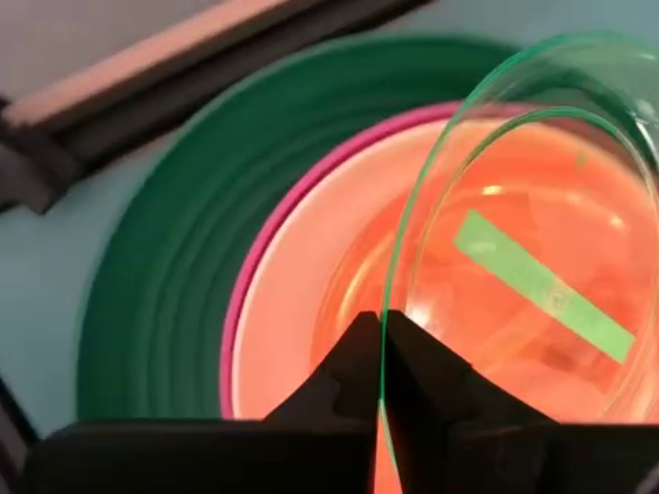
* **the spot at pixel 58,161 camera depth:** 6.4 in
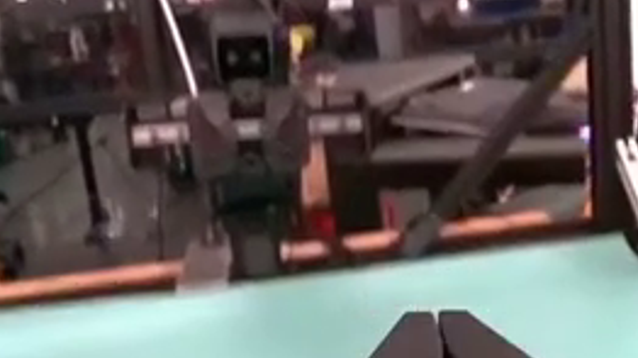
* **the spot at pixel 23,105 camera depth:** 142.4 in
